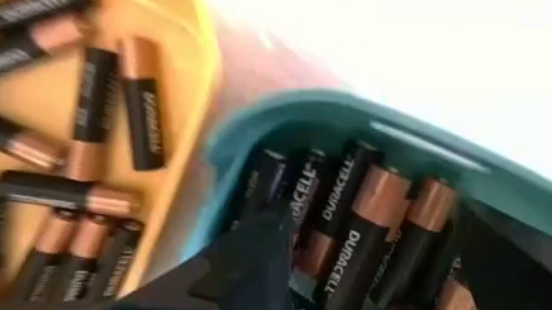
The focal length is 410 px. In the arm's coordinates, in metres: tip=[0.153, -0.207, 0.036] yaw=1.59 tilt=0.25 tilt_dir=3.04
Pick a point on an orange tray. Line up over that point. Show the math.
Orange tray: at (46, 103)
Spot straight below the gripper: (369, 207)
Offset right in the picture ≈ -0.105 m
Offset up in the picture ≈ 0.031 m
Picture right, in the arm's axes = (cos(yaw), sin(yaw)) = (cos(1.59), sin(1.59)) = (-0.019, 1.000)
Picture up, in the arm's axes = (-sin(yaw), cos(yaw)) = (-1.000, -0.019)
Move = offset right × picture right + offset up × picture up = -0.105 × (-0.019, 1.000) + 0.031 × (-1.000, -0.019) = (-0.029, -0.106) m
Goal = tip + move = (0.153, -0.207) + (-0.029, -0.106) = (0.124, -0.313) m
Length of the move = √((-0.029)² + (-0.106)²) = 0.110 m
Already lined up (within 0.02 m)? 0.110 ≥ 0.02, so no
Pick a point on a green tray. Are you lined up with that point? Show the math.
Green tray: at (365, 230)
Spot straight below the gripper: (369, 207)
Offset right in the picture ≈ -0.001 m
Offset up in the picture ≈ -0.007 m
Picture right, in the arm's axes = (cos(yaw), sin(yaw)) = (cos(1.59), sin(1.59)) = (-0.019, 1.000)
Picture up, in the arm's axes = (-sin(yaw), cos(yaw)) = (-1.000, -0.019)
Move = offset right × picture right + offset up × picture up = -0.001 × (-0.019, 1.000) + (-0.007) × (-1.000, -0.019) = (0.007, -0.001) m
Goal = tip + move = (0.153, -0.207) + (0.007, -0.001) = (0.160, -0.208) m
Length of the move = √(0.007² + (-0.001)²) = 0.007 m
Lined up (within 0.02 m)? 0.007 < 0.02, so yes
